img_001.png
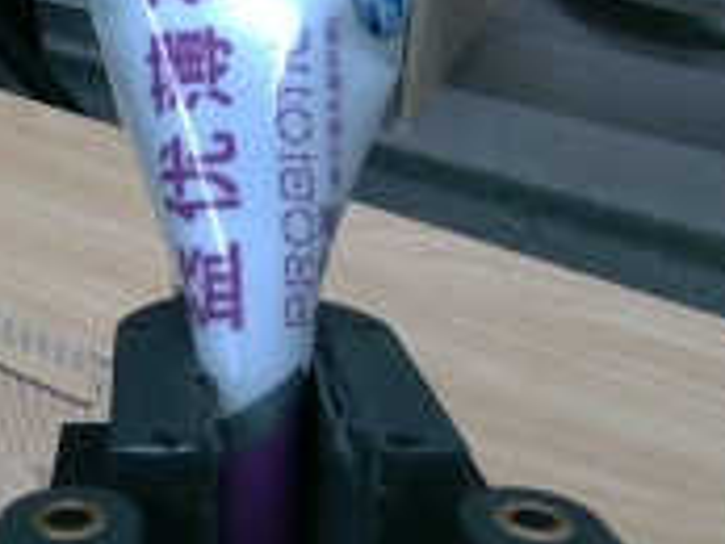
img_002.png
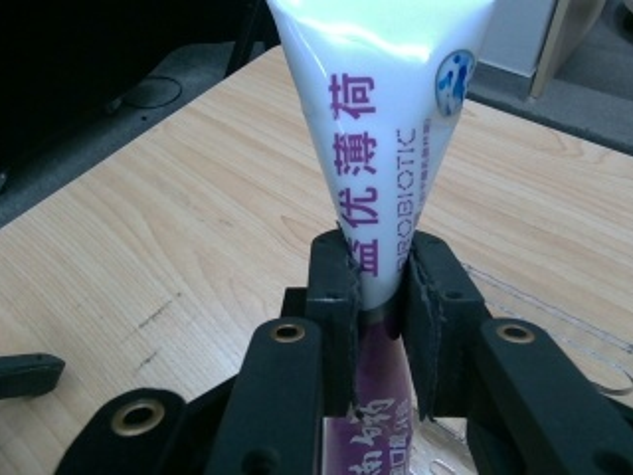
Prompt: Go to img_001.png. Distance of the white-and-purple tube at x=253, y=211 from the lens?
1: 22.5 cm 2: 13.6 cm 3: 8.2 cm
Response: 3

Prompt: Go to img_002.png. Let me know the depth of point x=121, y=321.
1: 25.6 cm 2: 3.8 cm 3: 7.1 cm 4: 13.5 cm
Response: 1

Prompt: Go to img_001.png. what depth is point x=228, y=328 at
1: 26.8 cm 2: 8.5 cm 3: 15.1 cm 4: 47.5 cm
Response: 2

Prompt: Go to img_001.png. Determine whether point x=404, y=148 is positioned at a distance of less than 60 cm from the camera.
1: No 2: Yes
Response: 1

